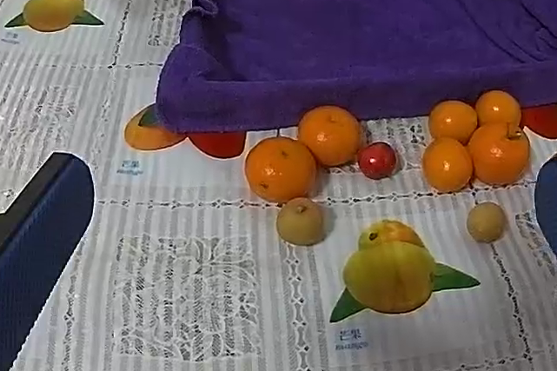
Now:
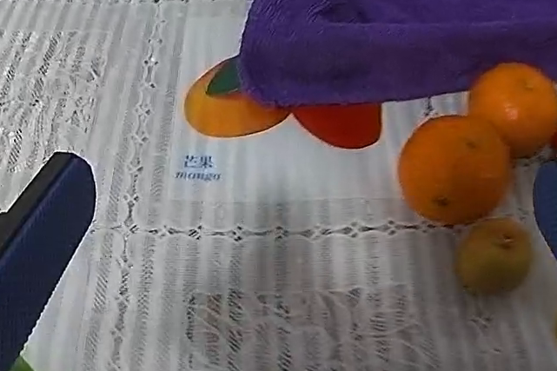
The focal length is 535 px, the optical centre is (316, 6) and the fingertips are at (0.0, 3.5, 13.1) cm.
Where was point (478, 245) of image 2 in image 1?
[287, 214]
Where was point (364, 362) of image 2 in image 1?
[215, 277]
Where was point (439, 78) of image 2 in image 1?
[283, 116]
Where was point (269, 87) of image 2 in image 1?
[174, 120]
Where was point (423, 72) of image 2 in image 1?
[271, 112]
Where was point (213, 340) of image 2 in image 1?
[130, 261]
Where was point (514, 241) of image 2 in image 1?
[307, 211]
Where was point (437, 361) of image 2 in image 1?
[259, 281]
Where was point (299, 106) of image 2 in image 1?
[192, 132]
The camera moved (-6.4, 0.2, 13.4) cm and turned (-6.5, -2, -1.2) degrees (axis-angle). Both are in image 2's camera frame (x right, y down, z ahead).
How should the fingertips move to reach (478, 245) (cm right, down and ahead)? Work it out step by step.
In image 1: (287, 214)
Lens distortion: too large to triangulate
Estimated depth ≈ 16.1 cm
Right of the camera ≈ 5.4 cm
Down from the camera ≈ 8.0 cm
From the fingertips = (right, down, depth) - fingertips = (5.4, 8.0, 16.1) - (0.0, 3.5, 13.1) = (5.4, 4.5, 3.0) cm
Between the fingers? no
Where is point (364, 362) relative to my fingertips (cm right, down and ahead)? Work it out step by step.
In image 1: (215, 277)
Lens distortion: too large to triangulate
Estimated depth ≈ 14.5 cm
Right of the camera ≈ 1.5 cm
Down from the camera ≈ 11.5 cm
From the fingertips = (right, down, depth) - fingertips = (1.5, 11.5, 14.5) - (0.0, 3.5, 13.1) = (1.5, 8.0, 1.4) cm
Between the fingers? no
